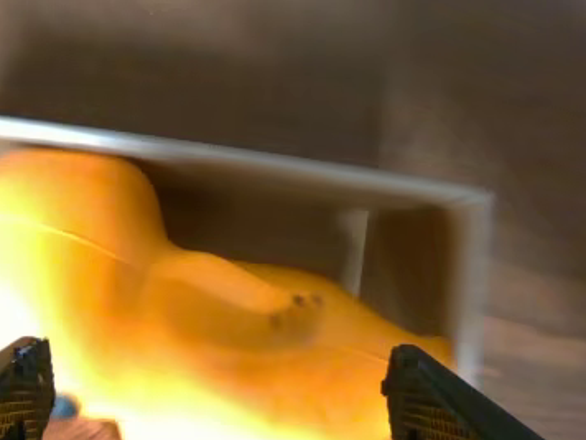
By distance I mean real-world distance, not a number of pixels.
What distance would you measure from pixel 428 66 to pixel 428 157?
1.61 inches

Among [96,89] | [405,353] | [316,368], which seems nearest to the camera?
[405,353]

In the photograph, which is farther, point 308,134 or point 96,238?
point 308,134

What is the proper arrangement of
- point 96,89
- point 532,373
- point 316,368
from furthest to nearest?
point 532,373 > point 96,89 > point 316,368

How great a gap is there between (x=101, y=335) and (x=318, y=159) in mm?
136

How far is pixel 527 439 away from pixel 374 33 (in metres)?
0.205

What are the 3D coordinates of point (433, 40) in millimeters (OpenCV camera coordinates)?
(62, -81, 247)

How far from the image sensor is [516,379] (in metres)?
0.245

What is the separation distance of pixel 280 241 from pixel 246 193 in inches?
1.22

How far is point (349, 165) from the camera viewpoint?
240 millimetres

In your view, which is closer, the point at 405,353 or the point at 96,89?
the point at 405,353

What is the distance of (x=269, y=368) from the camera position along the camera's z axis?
0.131 meters

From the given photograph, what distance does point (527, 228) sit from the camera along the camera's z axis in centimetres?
24.9

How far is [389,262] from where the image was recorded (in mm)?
215

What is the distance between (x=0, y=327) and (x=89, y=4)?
160 mm

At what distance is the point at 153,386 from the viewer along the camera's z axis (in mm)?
129

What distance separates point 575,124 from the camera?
0.831 ft

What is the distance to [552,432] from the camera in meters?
0.247

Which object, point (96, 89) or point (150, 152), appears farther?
point (96, 89)

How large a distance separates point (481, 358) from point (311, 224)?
0.091 m

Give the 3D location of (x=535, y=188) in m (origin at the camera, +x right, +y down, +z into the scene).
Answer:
(0.105, -0.014, 0.250)

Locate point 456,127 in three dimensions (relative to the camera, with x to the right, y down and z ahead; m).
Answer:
(0.071, -0.041, 0.246)

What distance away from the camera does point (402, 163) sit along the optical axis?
0.798ft
